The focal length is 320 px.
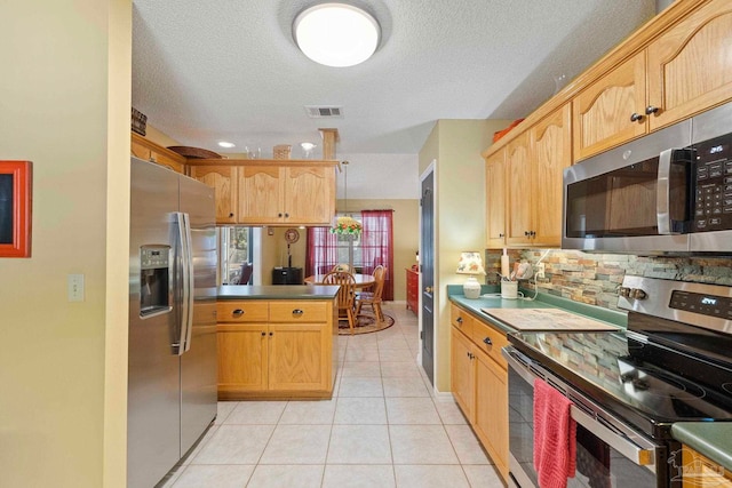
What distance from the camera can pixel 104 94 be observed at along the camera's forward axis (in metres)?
1.38

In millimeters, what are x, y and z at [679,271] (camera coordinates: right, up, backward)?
(1335, -117, -1358)

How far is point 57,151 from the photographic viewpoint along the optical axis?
4.50 ft

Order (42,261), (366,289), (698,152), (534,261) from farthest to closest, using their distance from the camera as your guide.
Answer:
1. (366,289)
2. (534,261)
3. (42,261)
4. (698,152)

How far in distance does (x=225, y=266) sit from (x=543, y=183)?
4128mm

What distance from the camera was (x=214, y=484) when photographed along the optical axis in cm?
178

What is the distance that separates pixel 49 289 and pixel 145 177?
629 millimetres

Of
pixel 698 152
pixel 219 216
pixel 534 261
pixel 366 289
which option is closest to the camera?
pixel 698 152

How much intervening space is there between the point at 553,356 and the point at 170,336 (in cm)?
190

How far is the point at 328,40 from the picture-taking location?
1.53 m

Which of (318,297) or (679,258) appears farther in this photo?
(318,297)

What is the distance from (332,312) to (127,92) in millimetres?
2015

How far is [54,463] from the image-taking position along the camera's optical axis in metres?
1.38

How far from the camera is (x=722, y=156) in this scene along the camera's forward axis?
0.88 m

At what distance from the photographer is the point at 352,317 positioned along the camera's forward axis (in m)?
4.92

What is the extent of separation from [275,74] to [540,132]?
1.65 meters

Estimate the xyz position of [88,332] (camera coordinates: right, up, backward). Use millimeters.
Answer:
(-1190, -378, -1370)

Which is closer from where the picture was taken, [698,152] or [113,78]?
[698,152]

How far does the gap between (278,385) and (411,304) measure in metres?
4.15

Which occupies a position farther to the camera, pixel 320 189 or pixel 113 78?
pixel 320 189

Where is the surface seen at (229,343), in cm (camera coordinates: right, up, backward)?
(-115, -84, -270)

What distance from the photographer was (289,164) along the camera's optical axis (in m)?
3.07

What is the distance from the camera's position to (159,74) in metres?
2.01
